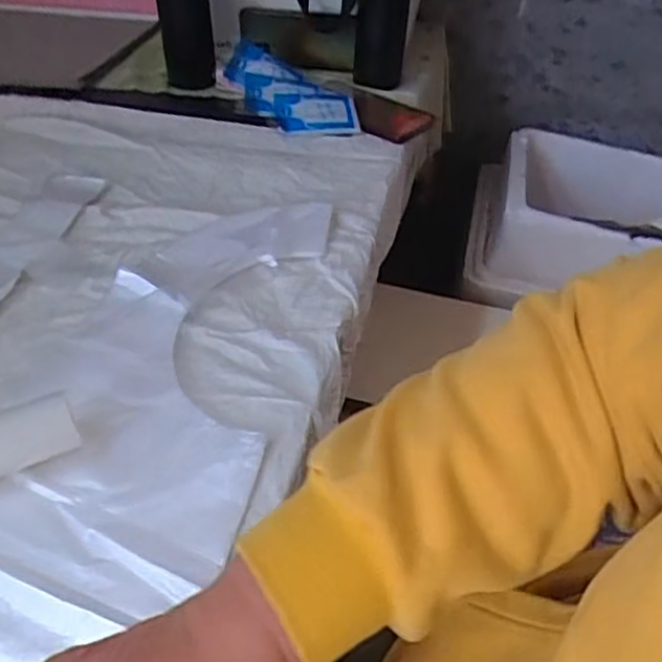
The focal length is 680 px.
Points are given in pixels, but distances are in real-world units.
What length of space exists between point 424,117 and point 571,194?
0.33 metres

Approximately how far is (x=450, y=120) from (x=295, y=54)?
0.34 m

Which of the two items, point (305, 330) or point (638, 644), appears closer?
point (638, 644)

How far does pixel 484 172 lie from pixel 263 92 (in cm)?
43.8

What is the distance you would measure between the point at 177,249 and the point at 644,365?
0.43m

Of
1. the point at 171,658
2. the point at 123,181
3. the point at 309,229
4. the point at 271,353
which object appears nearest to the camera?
the point at 171,658

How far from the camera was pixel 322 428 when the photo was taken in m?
0.48

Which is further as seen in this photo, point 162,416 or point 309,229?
point 309,229

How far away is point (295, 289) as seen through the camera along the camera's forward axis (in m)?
0.57

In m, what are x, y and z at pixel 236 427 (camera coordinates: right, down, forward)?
(-0.064, 0.065, 0.457)

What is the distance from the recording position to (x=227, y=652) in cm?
27.5

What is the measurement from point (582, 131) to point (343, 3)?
441mm

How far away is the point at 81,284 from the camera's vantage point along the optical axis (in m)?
0.57

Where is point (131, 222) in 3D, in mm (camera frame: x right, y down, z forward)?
(-186, -101, 634)

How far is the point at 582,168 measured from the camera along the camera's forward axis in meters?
1.02

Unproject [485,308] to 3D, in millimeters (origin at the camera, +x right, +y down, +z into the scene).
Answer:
(207, -30, 912)

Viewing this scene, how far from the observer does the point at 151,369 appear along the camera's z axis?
49.9 cm

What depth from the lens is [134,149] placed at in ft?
2.36

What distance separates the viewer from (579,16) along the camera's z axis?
2.903ft

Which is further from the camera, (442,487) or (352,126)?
(352,126)

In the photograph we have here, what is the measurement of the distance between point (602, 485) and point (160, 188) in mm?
514

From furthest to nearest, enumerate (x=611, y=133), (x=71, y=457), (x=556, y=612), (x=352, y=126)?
(x=611, y=133) > (x=352, y=126) > (x=71, y=457) > (x=556, y=612)

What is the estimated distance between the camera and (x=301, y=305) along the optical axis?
55.6 centimetres
